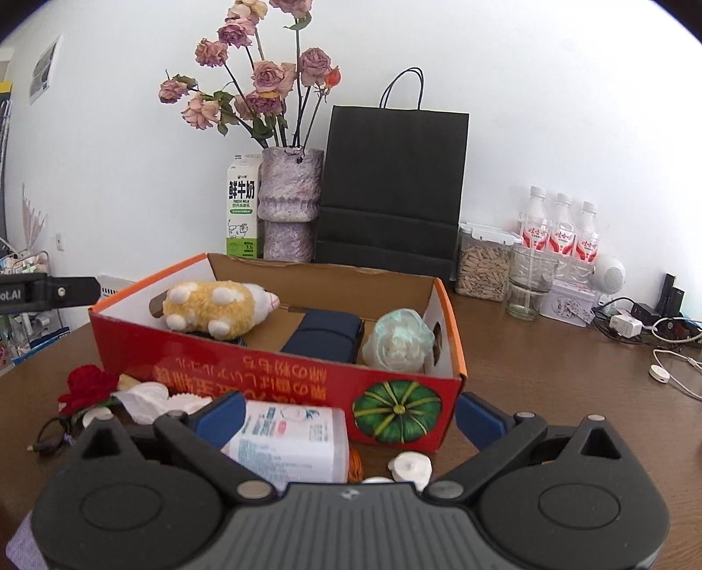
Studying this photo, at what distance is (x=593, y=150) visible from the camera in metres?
0.474

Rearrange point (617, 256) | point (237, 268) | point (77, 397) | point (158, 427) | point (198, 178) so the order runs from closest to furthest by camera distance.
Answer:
point (158, 427) < point (77, 397) < point (237, 268) < point (617, 256) < point (198, 178)

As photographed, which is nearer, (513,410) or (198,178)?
(513,410)

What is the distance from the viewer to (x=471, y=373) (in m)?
0.332

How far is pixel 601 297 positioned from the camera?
0.538 meters

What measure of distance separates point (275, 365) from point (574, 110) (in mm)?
729

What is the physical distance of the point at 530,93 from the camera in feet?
1.552

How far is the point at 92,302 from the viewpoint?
0.555 ft

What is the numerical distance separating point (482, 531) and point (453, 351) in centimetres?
19.9

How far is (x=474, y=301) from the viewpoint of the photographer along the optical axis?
21.61 inches

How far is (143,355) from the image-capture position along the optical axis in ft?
0.768

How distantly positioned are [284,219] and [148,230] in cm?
57.5

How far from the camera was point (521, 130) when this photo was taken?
0.512 metres

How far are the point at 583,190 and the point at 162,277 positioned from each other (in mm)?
760

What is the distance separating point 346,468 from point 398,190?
1.596 ft

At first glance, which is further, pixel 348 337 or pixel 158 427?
pixel 348 337

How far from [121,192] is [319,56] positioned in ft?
2.733

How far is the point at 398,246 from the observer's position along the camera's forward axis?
22.28 inches

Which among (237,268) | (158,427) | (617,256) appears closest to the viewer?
(158,427)

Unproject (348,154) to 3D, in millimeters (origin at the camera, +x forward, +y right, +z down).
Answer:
(536, -6, -293)

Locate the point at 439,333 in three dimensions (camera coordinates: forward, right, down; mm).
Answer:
(313, 86, 16)

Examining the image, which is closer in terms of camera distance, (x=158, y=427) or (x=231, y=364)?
(x=158, y=427)

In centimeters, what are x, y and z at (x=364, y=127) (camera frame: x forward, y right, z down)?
(51.5, 2.3, -34.0)
